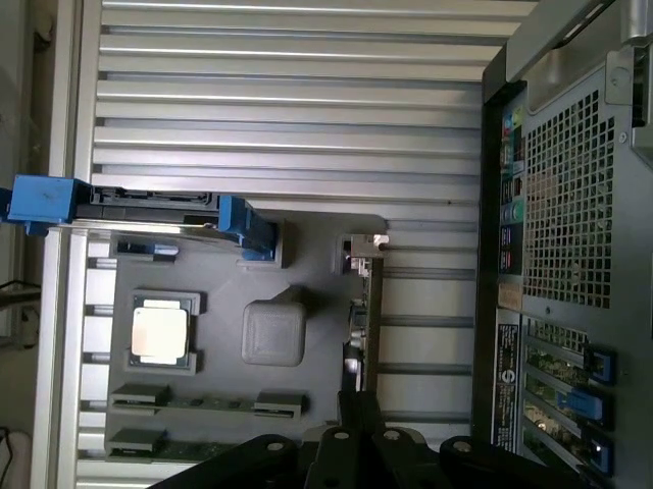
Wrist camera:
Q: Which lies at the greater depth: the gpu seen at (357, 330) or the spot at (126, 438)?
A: the spot at (126, 438)
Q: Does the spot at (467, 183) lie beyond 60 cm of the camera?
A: no
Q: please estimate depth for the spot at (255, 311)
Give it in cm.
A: 19 cm
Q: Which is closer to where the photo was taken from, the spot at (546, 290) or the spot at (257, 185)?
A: the spot at (546, 290)
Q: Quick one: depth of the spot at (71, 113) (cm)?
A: 34 cm
